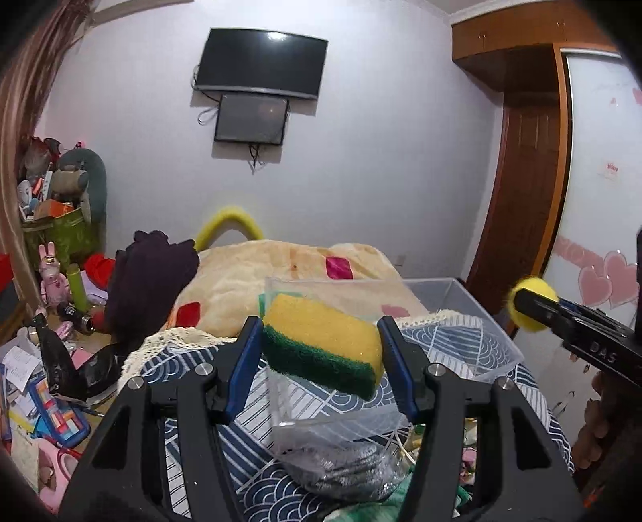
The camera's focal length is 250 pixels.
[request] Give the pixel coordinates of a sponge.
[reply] (323, 344)
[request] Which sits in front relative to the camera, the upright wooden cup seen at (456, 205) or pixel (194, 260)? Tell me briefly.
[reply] This photo doesn't show any upright wooden cup.
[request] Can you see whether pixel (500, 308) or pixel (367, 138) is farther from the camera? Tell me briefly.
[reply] Between pixel (367, 138) and pixel (500, 308), the one that lies farther from the camera is pixel (500, 308).
